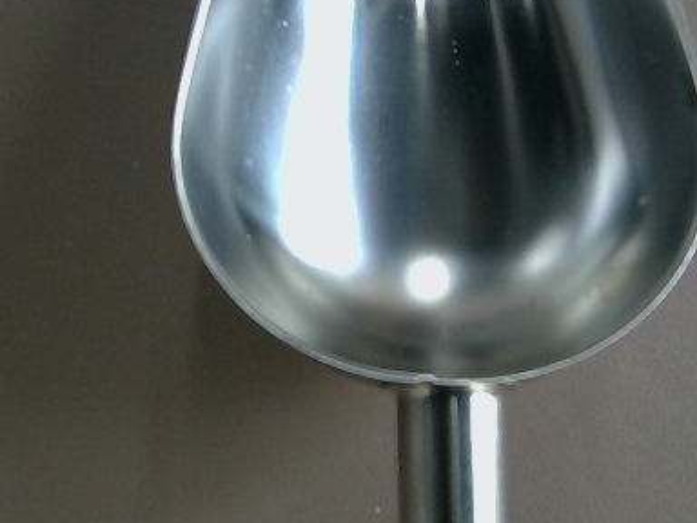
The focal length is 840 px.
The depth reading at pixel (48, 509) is 192 mm.
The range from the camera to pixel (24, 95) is 203 mm.
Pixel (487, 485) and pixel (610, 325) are 41 mm apart.
